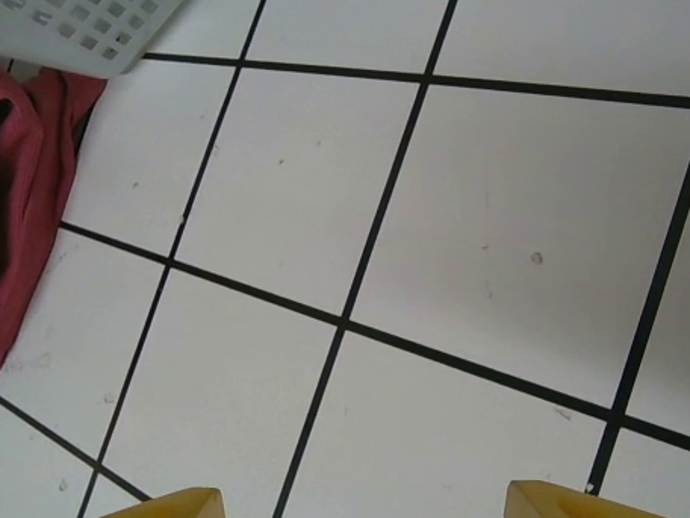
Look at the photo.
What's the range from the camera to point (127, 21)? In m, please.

Roughly 0.296 m

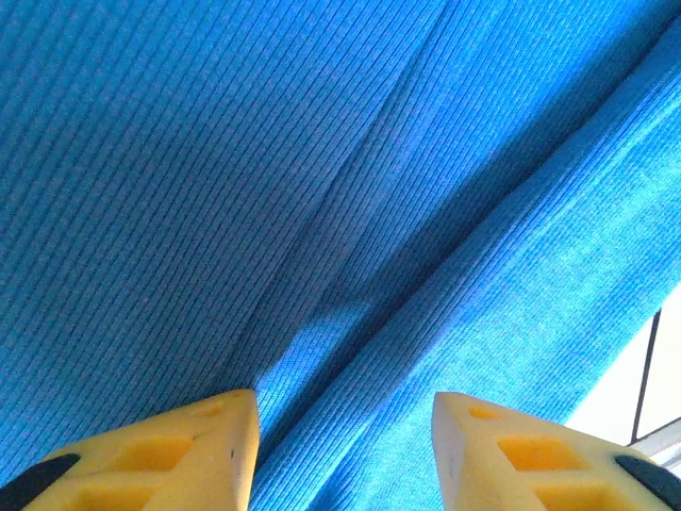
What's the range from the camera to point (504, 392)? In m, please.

Roughly 0.129 m

